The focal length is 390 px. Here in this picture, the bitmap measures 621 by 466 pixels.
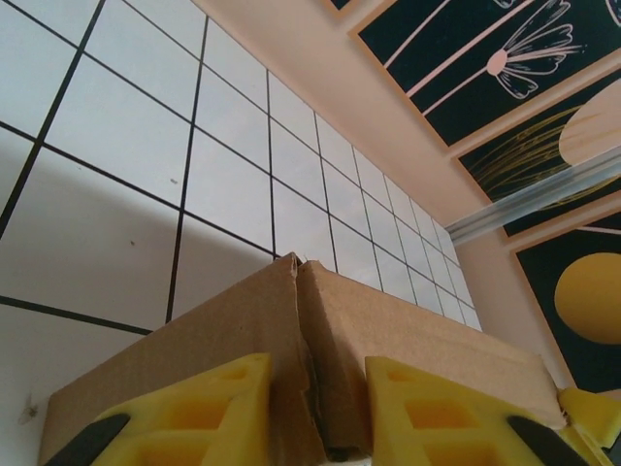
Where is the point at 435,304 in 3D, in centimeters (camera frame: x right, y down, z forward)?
(20.9, 11.4, 63.3)

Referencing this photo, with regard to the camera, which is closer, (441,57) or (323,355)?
(323,355)

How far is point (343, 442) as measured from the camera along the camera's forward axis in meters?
0.079

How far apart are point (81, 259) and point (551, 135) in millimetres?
821

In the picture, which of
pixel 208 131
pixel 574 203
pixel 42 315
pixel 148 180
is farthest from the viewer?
pixel 574 203

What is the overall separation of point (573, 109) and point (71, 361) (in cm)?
83.1

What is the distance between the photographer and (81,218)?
23.0cm

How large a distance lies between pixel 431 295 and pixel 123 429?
62.8 centimetres

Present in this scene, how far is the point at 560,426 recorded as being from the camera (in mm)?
253

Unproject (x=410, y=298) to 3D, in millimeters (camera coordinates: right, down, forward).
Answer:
(150, 93, 563)

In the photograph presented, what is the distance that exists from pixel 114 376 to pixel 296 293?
0.090 meters

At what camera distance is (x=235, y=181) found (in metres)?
0.363

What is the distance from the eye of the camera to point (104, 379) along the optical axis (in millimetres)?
150

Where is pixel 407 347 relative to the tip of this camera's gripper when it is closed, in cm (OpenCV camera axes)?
(3.2, 0.4, 3.7)

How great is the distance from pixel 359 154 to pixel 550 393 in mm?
481

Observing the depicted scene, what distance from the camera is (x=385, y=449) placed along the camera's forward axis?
64 mm

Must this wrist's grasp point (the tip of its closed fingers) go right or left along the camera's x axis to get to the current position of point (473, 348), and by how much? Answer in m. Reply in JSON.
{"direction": "right", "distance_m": 0.077}

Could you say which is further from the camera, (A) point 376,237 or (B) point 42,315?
(A) point 376,237

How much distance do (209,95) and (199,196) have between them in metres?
0.134

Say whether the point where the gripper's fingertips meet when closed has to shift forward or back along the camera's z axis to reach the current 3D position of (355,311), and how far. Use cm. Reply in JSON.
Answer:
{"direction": "forward", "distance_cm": 2.1}

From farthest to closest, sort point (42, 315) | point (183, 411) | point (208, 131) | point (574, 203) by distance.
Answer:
1. point (574, 203)
2. point (208, 131)
3. point (42, 315)
4. point (183, 411)

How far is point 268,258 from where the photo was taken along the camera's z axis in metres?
0.351

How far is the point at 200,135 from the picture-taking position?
1.155 ft

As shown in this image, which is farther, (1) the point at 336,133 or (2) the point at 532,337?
(2) the point at 532,337

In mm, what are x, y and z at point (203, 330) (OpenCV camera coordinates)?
(-34, 30, 122)

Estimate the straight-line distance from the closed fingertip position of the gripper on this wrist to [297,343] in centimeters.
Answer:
0.9

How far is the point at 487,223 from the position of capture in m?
0.916
